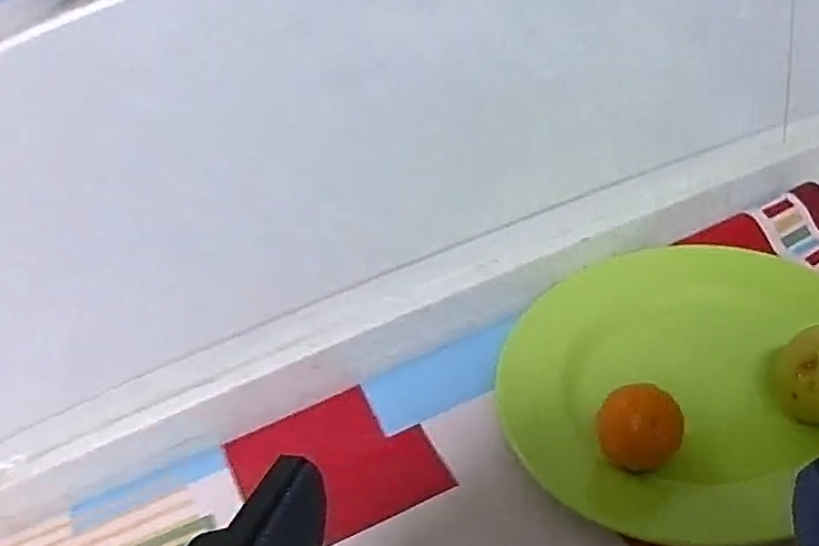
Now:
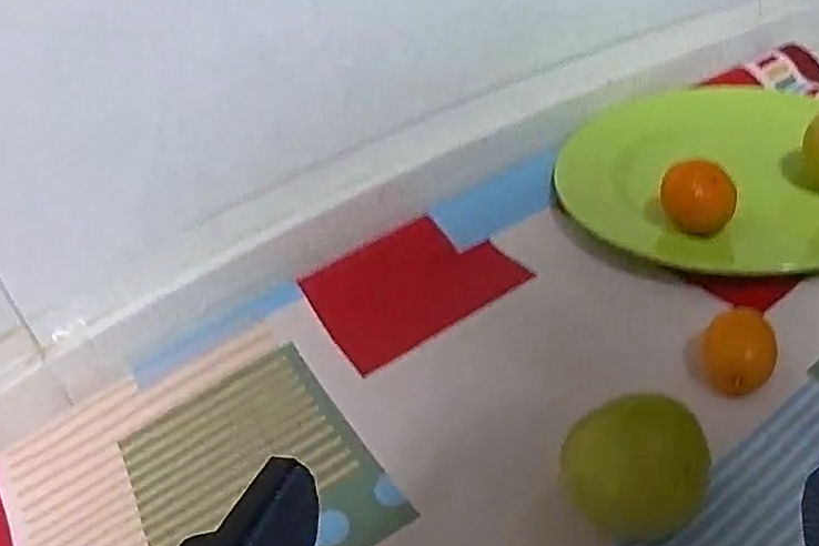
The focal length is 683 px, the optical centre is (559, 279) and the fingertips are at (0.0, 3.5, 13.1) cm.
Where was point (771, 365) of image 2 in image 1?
out of view
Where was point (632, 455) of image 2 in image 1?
out of view
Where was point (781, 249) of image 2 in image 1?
[718, 506]
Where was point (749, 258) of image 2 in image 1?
[677, 514]
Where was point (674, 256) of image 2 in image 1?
[592, 508]
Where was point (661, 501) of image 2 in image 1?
out of view
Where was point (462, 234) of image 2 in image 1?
[393, 417]
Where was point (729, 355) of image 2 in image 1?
out of view
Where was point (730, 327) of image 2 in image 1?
out of view
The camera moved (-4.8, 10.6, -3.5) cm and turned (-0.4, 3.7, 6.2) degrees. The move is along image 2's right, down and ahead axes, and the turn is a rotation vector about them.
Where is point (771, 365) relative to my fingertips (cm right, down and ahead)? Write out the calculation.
In image 1: out of view, so can't triangulate
Depth by eye ≈ 26.3 cm
Right of the camera ≈ 8.5 cm
Down from the camera ≈ 3.5 cm
From the fingertips = (right, down, depth) - fingertips = (8.5, 3.5, 26.3) - (0.0, 3.5, 13.1) = (8.5, 0.0, 13.2) cm
Would closing now pinch that exact spot? no
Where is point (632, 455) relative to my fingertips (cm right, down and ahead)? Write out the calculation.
In image 1: out of view, so can't triangulate
Depth by eye ≈ 20.3 cm
Right of the camera ≈ 2.2 cm
Down from the camera ≈ 5.4 cm
From the fingertips = (right, down, depth) - fingertips = (2.2, 5.4, 20.3) - (0.0, 3.5, 13.1) = (2.2, 1.9, 7.2) cm
Would closing now pinch that exact spot? no
